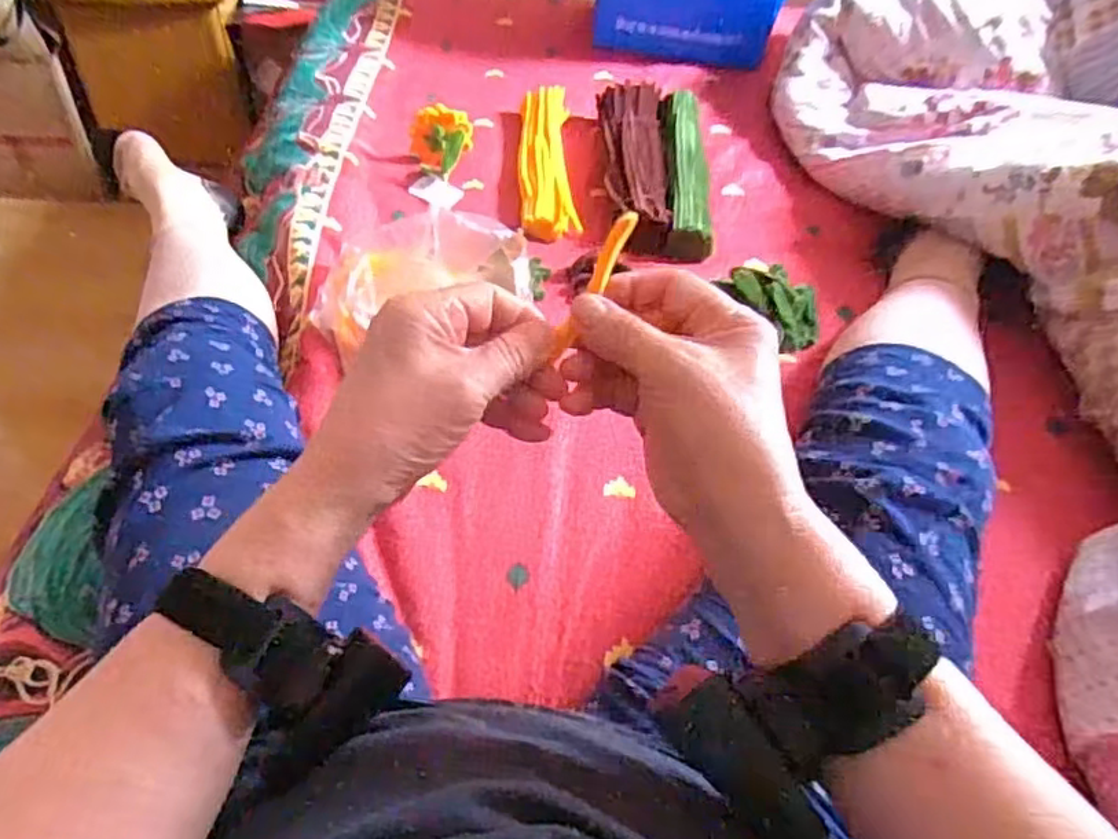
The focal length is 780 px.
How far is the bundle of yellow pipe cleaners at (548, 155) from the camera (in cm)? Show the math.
Edge pixels: (534, 89), (554, 241)
Actual size ~ 18.5 cm
Size in pixels = sqrt((554 - 534)**2 + (241 - 89)**2) = 153 px
Depth = focal length * actual size / size in pixels = 780 * 18.5 / 153 = 94.3 cm
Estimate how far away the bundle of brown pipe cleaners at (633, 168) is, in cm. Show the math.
Edge pixels: (627, 82), (643, 255)
Actual size ~ 20.7 cm
Size in pixels = sqrt((643 - 627)**2 + (255 - 82)**2) = 174 px
Depth = focal length * actual size / size in pixels = 780 * 20.7 / 174 = 92.8 cm
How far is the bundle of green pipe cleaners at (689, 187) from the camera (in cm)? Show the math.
Edge pixels: (684, 90), (688, 263)
Actual size ~ 20.4 cm
Size in pixels = sqrt((688 - 684)**2 + (263 - 90)**2) = 173 px
Depth = focal length * actual size / size in pixels = 780 * 20.4 / 173 = 92.0 cm
